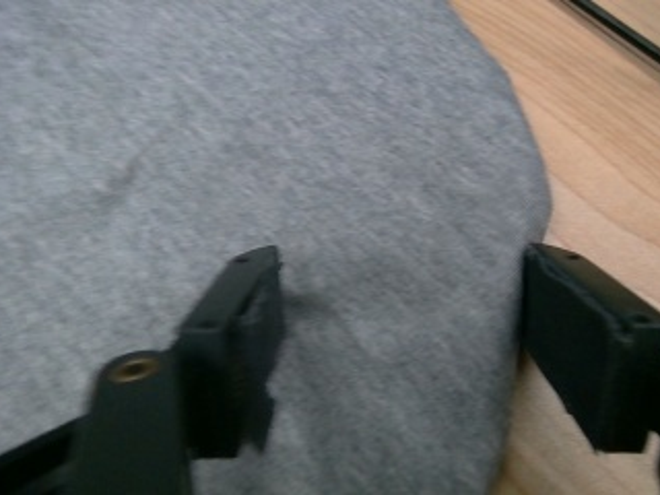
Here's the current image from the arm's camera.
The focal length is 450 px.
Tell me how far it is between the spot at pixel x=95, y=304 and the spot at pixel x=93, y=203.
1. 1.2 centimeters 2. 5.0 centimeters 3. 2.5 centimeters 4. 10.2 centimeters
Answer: 3
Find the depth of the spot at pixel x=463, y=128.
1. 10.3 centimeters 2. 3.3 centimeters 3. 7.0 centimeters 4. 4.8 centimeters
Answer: 1
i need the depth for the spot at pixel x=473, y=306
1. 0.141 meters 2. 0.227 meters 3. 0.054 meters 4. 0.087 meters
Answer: 4
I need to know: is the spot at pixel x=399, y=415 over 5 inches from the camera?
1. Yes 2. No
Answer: 2
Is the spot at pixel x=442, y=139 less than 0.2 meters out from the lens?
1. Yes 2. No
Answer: 1
